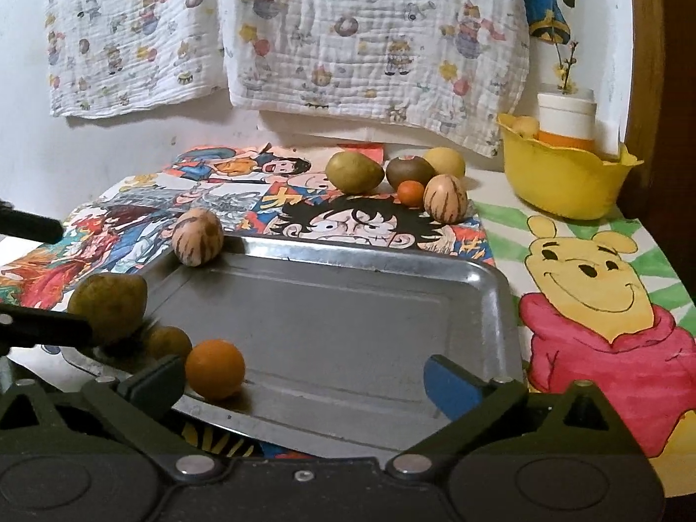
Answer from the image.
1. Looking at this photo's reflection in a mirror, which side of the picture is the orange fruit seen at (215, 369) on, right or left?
right
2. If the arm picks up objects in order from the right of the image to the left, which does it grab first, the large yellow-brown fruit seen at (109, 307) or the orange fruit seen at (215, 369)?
the orange fruit
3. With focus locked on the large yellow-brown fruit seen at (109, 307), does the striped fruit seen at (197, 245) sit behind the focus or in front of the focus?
behind the focus
